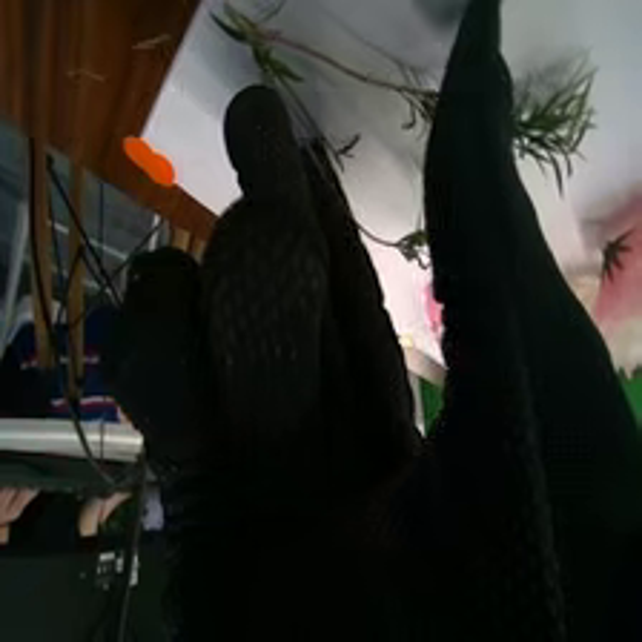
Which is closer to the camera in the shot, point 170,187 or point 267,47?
point 267,47

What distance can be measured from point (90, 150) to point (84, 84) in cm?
2.3

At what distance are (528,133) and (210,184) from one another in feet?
0.445

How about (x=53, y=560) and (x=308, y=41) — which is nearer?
(x=308, y=41)

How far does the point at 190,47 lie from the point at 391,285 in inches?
5.66

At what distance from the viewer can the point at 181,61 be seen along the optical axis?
0.368 feet

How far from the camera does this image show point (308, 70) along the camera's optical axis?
4.52 inches

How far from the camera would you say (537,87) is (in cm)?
12.0

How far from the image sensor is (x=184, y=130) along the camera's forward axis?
0.428ft

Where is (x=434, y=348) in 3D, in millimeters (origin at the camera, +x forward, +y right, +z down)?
(288, 98, 15)

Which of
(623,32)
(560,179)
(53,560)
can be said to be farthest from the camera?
(53,560)

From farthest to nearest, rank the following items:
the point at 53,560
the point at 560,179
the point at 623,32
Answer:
the point at 53,560 > the point at 560,179 > the point at 623,32

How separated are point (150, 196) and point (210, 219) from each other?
1.09 inches

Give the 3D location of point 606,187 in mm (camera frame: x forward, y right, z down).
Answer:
(155, 136, -36)

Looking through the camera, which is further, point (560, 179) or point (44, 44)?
point (560, 179)

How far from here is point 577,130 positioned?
130 mm

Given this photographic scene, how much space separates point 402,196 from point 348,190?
0.027 m

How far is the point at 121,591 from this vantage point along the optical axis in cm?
56.9

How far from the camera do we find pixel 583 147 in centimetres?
14.0

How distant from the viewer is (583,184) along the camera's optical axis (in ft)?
0.505

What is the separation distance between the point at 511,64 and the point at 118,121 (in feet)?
0.488

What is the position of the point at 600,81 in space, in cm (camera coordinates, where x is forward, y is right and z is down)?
(11.8, 10.2, -4.9)

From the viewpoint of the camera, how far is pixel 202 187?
0.151 meters
